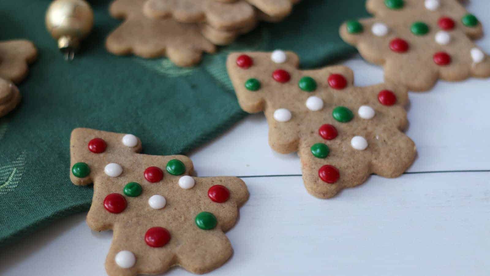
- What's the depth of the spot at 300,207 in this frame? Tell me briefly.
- Somewhere near 27.2 centimeters.
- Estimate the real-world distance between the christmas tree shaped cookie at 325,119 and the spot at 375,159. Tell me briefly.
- Approximately 2.6 centimeters.
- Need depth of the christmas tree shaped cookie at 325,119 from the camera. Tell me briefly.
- 28.9 centimeters.
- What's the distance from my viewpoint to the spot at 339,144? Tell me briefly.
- 28.2 centimeters from the camera.
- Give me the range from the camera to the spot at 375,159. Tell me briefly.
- Approximately 27.8 centimeters.
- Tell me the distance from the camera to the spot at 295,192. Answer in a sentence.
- Its depth is about 27.6 centimeters.
